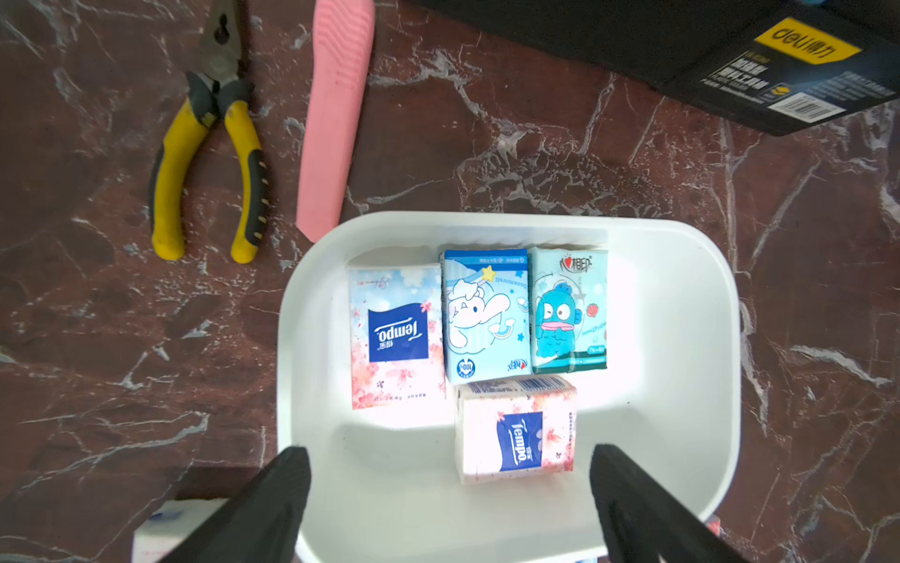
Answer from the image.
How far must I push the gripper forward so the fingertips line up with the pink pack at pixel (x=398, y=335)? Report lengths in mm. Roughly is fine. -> 82 millimetres
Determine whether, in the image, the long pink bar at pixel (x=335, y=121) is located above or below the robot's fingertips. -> above
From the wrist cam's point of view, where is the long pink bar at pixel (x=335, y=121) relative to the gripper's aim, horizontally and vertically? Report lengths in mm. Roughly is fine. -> left: 68 millimetres, up: 82 millimetres
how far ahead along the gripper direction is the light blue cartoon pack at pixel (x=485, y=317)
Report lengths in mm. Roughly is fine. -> 95 millimetres
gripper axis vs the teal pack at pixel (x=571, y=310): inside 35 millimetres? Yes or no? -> no
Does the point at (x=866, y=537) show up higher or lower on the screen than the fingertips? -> lower
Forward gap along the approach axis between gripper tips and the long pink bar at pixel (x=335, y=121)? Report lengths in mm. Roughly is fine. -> 146 millimetres
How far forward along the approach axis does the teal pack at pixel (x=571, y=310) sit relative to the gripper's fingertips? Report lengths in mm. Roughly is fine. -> 105 millimetres
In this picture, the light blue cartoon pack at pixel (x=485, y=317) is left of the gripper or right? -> right
